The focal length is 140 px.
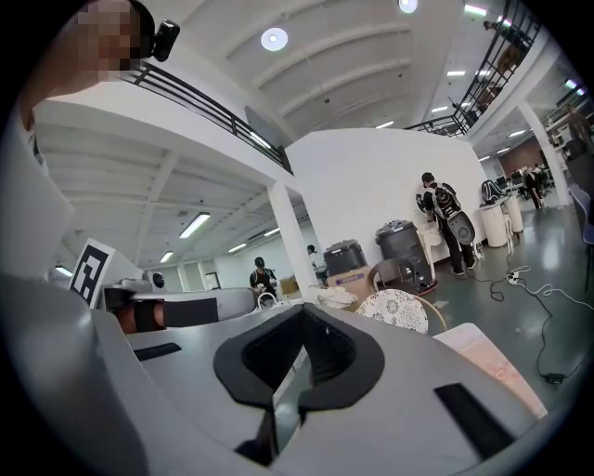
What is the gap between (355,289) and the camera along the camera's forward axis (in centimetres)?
165.9

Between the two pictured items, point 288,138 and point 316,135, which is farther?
point 288,138

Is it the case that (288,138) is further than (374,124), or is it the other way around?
(374,124)

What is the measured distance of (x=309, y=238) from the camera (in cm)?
456.9

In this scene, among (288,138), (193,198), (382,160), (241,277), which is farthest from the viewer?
(241,277)

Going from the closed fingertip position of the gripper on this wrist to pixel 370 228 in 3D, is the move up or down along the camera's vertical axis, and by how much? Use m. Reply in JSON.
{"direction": "up", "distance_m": 0.214}

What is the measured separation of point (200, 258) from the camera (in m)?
4.51

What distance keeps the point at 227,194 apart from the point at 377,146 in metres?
3.05

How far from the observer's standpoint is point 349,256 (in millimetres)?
1894

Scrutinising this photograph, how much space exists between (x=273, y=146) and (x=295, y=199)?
1405mm

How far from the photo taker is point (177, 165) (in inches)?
50.83

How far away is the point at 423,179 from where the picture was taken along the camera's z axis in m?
1.59

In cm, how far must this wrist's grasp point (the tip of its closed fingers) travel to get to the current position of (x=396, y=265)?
186.5

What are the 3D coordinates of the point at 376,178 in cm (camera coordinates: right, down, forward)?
(139.8, -108.4, 232.8)

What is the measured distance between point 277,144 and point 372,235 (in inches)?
168.89

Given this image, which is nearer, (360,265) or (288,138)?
(360,265)

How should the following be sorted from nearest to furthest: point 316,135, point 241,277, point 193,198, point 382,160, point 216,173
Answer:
point 216,173, point 193,198, point 382,160, point 316,135, point 241,277

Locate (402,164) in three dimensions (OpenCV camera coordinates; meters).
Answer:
(1.899, -1.374, 2.130)

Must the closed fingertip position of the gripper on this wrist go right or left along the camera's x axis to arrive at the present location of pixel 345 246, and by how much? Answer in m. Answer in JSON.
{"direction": "right", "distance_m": 0.633}

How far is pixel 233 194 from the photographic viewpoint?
8.095 ft

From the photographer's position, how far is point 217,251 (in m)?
4.57

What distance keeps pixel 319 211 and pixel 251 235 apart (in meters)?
2.98

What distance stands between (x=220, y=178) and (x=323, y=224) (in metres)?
2.00

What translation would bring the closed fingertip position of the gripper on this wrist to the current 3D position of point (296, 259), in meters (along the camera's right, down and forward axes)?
(-0.062, 0.277, 1.911)

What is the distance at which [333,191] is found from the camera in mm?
2645

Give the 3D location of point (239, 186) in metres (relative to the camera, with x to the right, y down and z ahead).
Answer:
(-1.099, -0.908, 2.315)

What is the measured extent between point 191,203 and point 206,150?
4.730 ft
